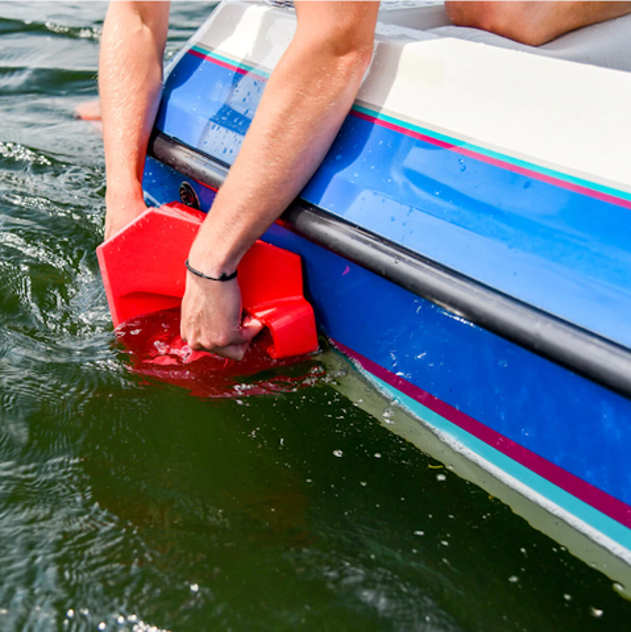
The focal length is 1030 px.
> Give me the range from the camera to the spot at (53, 371).
approx. 142.1 cm
> Straight-line distance, the black bracelet at (211, 278) to the spot at (543, 404)?
approx. 43.8 cm
> How far does the camera sit from the black bracelet?
approx. 130.4 cm
> Compute the norm of the vector from the spot at (53, 371) to the spot at (505, 274).
approx. 64.4 cm
